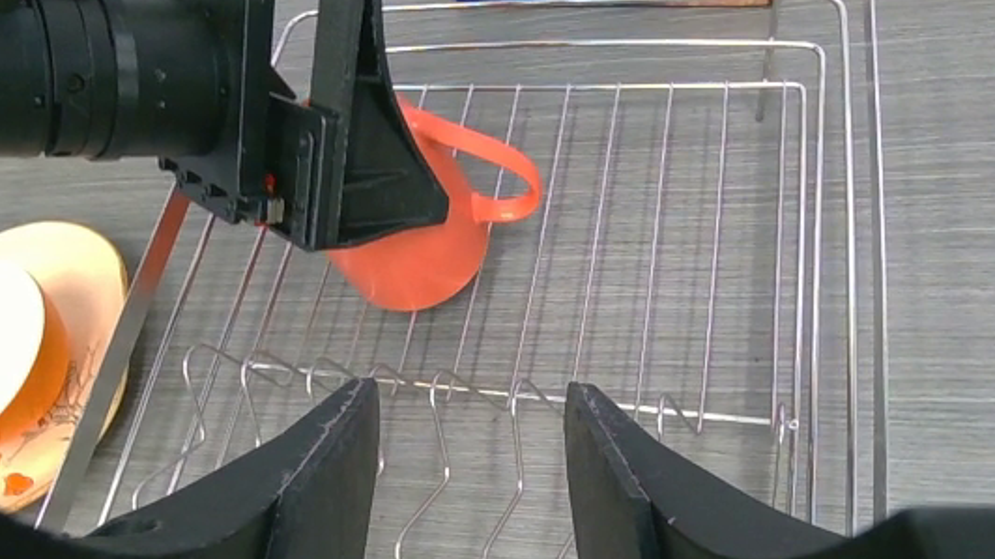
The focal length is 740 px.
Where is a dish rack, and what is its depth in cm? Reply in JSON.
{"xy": [689, 273], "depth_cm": 38.8}
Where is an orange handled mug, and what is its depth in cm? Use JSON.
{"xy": [410, 270], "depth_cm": 36.4}
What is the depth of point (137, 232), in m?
0.49
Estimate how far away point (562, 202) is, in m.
0.42
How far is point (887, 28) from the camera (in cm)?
42.2
